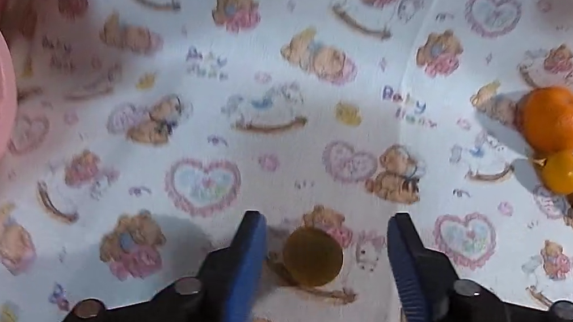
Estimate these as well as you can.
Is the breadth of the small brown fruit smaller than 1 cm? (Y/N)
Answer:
N.
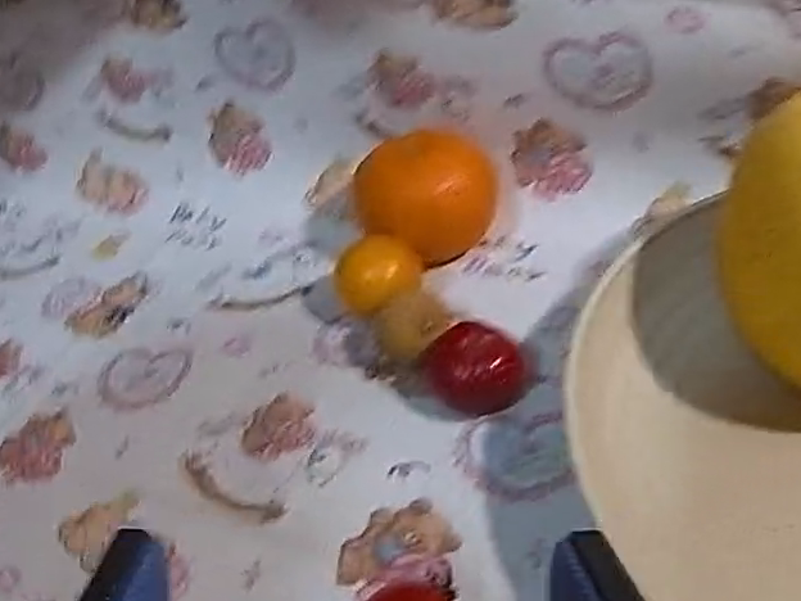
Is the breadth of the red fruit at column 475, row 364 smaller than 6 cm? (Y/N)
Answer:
Y.
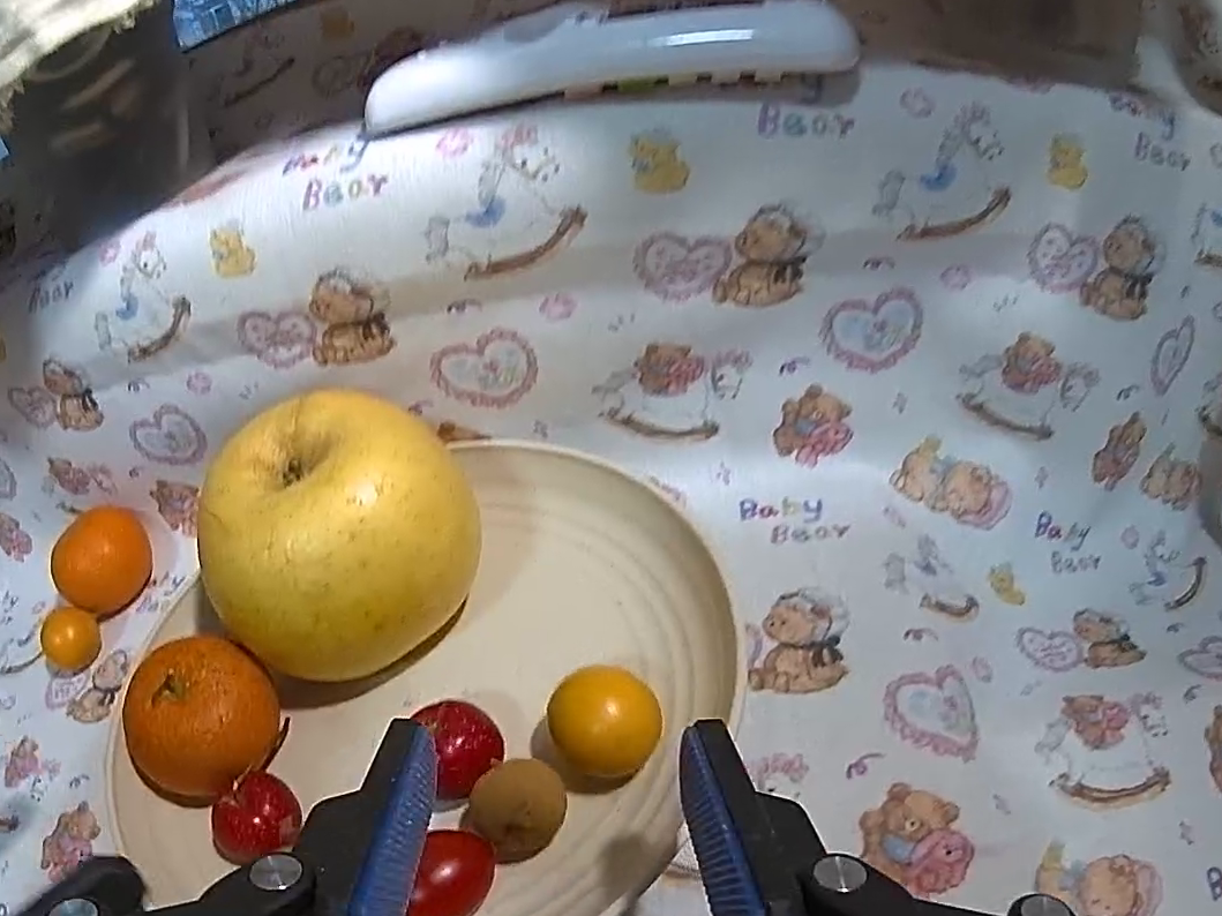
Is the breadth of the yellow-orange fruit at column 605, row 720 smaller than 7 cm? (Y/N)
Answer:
Y.
